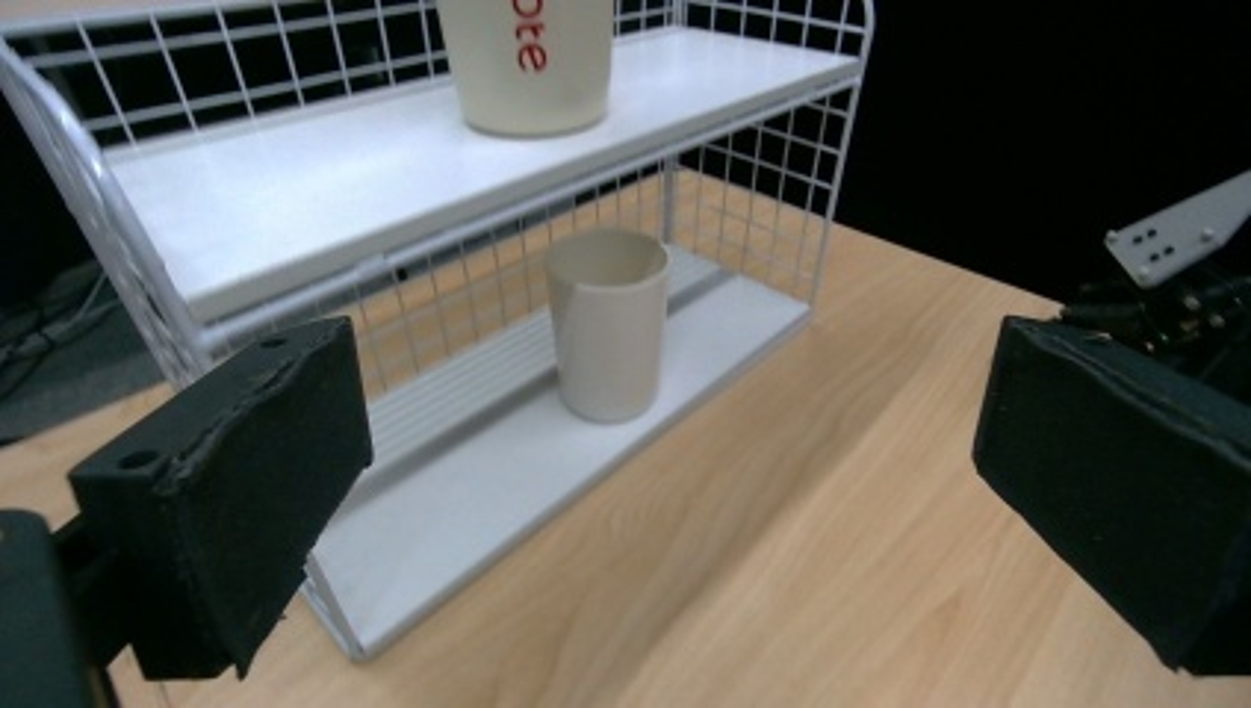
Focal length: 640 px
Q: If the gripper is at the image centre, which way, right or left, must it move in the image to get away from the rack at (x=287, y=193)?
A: Right
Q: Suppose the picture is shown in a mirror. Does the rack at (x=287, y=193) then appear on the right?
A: Yes
